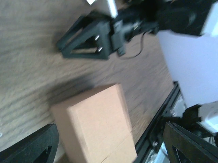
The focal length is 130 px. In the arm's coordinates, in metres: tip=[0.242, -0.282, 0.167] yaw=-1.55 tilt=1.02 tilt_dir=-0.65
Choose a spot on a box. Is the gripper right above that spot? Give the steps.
Box: pixel (98, 125)
Where the gripper would land: (38, 127)
Gap right in the picture ~ 0.068 m
Gap up in the picture ~ 0.002 m
Picture right, in the arm's axes = (cos(yaw), sin(yaw)) = (cos(-1.55), sin(-1.55)) = (0.021, -1.000)
Picture up, in the arm's axes = (-sin(yaw), cos(yaw)) = (1.000, 0.021)
Move = gap right * picture right + gap up * picture up = 0.068 * (0.021, -1.000) + 0.002 * (1.000, 0.021) = (0.003, -0.068) m
New position = tip + move = (0.242, -0.282) + (0.003, -0.068) = (0.245, -0.350) m
Length of the move = sqrt(0.003**2 + (-0.068)**2) = 0.068 m
Lined up (within 0.02 m)? 0.068 >= 0.02, so no
